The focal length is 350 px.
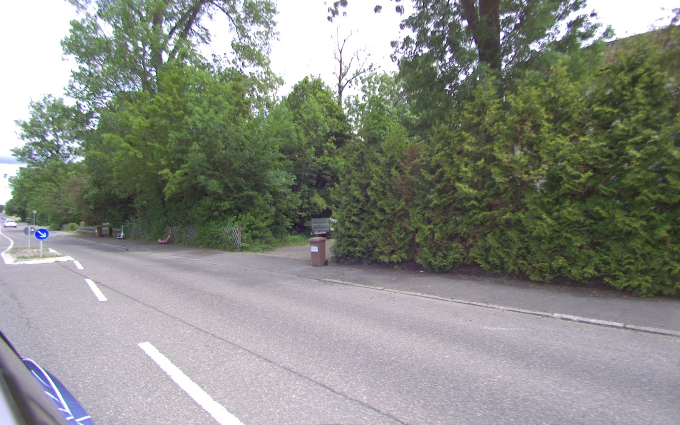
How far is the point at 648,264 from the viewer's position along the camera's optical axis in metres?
6.56

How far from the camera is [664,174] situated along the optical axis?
6.41 metres

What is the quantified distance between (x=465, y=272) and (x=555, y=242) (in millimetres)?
2234

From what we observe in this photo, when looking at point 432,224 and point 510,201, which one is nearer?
point 510,201

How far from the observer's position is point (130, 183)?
22955 millimetres

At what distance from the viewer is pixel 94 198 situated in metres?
26.9

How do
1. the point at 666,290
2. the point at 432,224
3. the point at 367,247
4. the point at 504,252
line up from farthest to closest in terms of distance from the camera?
the point at 367,247, the point at 432,224, the point at 504,252, the point at 666,290

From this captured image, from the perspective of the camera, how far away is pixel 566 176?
7580mm

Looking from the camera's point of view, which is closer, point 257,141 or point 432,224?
point 432,224

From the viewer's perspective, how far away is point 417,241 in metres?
9.97

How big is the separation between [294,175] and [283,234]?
3.76 meters

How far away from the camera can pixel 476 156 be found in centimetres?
892

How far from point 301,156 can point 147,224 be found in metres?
12.6

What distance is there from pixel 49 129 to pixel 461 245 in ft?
190

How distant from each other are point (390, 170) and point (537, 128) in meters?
3.96

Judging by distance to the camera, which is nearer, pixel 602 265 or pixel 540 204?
pixel 602 265

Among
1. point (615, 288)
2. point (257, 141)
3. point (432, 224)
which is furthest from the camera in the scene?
point (257, 141)

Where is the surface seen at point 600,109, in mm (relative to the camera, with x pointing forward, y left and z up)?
(7280, -5465, 2038)

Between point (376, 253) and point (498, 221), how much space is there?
140 inches

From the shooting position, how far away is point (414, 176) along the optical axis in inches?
379

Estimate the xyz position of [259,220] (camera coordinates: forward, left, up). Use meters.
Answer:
(18.32, 3.89, -0.48)

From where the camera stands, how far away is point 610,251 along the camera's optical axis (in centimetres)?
705

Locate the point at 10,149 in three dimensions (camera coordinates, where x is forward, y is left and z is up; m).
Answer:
(48.16, 44.19, 8.15)
